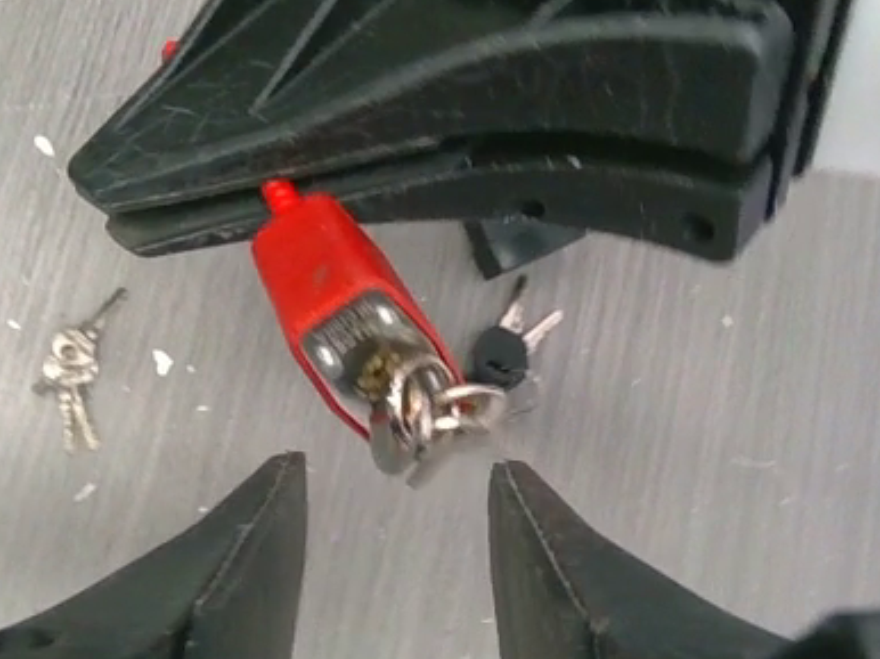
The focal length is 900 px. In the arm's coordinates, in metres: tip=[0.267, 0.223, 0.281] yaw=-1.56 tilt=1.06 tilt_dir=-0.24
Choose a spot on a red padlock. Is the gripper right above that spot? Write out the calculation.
Red padlock: at (331, 327)
Going straight down, the gripper lands at: (153, 485)
Error right in the picture ~ -0.018 m (as if seen from straight overhead; perspective puts the point's pixel right of the landing spot)
Error up in the picture ~ 0.021 m
Picture right, in the arm's axes = (cos(yaw), sin(yaw)) = (cos(-1.56), sin(-1.56)) = (0.011, -1.000)
Picture up, in the arm's axes = (-sin(yaw), cos(yaw)) = (1.000, 0.011)
Move = error right * picture right + error up * picture up = -0.018 * (0.011, -1.000) + 0.021 * (1.000, 0.011) = (0.021, 0.018) m
Target = tip + move = (0.267, 0.223) + (0.021, 0.018) = (0.288, 0.241) m
Distance to move = sqrt(0.021**2 + 0.018**2) = 0.028 m
Lined up (within 0.02 m)? 0.028 >= 0.02, so no
